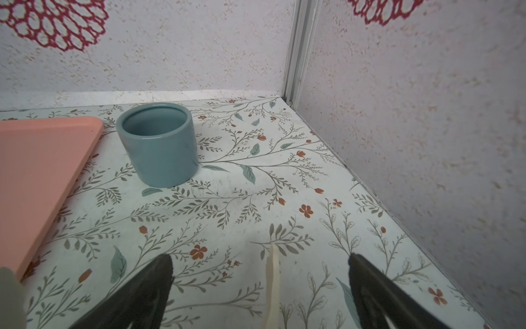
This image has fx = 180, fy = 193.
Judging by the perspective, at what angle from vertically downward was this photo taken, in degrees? 49
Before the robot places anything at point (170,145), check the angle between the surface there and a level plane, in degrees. 89
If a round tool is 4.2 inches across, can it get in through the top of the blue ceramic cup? Nope
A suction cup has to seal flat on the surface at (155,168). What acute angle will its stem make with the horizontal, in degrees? 4
